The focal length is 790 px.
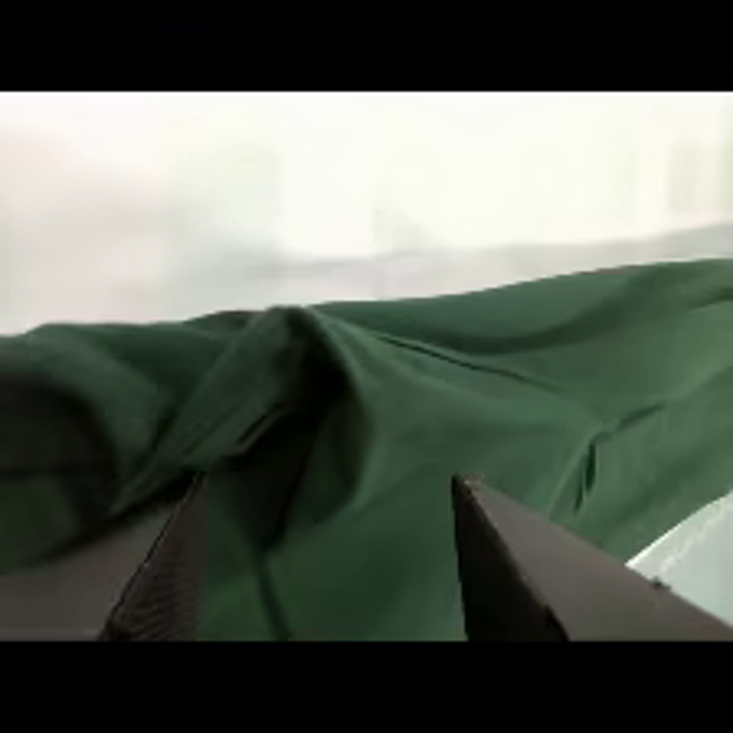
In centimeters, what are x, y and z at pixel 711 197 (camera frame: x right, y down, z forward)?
(21.0, -10.3, 44.6)

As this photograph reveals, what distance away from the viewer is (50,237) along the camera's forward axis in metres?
0.176

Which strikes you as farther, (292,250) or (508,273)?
(508,273)

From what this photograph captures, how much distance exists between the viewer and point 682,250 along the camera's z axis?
16.98 inches

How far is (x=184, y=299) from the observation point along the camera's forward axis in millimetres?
204

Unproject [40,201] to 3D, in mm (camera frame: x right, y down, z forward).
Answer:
(-66, -39, 174)

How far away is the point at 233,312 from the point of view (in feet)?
0.719

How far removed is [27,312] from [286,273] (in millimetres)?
77

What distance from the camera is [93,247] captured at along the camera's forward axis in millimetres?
184

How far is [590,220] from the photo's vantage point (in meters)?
0.351

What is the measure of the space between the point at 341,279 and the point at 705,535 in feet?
1.315

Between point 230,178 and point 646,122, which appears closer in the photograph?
point 230,178

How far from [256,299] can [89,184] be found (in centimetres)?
6.0

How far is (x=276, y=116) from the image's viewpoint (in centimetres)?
21.7

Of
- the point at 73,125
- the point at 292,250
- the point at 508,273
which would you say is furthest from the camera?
the point at 508,273

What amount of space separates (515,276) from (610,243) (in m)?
0.075

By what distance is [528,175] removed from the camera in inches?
12.24

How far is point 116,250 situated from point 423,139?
0.121 meters

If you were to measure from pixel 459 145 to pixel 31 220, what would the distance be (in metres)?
0.159

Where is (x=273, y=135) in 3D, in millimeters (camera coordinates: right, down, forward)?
(-19, -67, 217)

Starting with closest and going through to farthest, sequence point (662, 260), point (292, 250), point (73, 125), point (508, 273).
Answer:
point (73, 125)
point (292, 250)
point (508, 273)
point (662, 260)

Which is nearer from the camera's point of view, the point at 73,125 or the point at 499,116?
the point at 73,125

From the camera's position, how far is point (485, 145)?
28.8cm
